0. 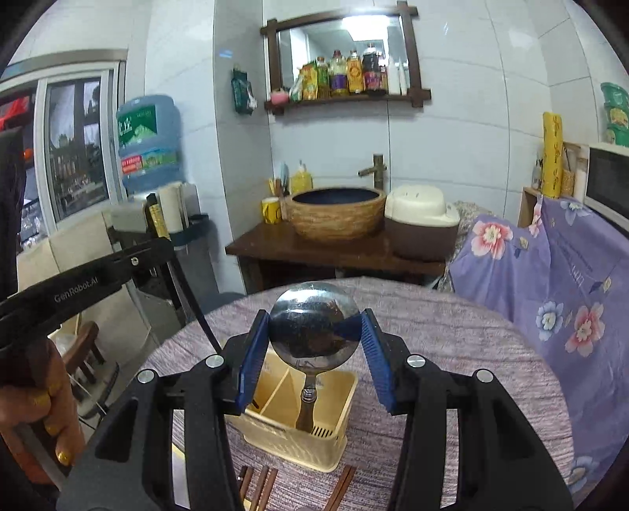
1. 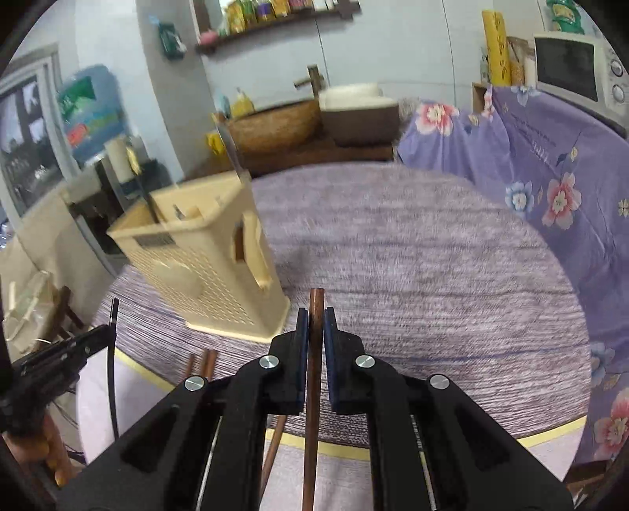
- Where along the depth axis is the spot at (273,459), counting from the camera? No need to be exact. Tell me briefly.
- The camera is 14 centimetres from the spot at (273,459).
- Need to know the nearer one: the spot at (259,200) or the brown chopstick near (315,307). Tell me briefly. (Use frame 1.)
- The brown chopstick near (315,307).
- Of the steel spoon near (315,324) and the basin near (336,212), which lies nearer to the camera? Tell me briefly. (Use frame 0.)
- The steel spoon is nearer.
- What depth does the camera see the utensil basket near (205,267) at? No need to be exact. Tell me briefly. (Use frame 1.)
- I'd estimate 16 centimetres.
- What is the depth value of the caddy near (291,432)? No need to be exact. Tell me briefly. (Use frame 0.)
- I'd estimate 15 centimetres.
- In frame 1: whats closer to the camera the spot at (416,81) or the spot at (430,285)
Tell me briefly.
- It looks like the spot at (430,285) is nearer.
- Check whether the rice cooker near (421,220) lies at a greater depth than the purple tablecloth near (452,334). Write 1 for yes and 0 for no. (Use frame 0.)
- 1
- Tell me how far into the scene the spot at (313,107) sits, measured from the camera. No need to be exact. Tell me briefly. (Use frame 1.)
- 69 centimetres or so.
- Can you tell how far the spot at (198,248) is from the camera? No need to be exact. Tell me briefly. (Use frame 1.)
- Close to 15 centimetres.
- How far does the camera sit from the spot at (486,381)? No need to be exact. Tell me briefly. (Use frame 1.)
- It's about 15 centimetres away.
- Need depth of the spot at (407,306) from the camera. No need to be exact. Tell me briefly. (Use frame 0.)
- The spot at (407,306) sits about 49 centimetres away.
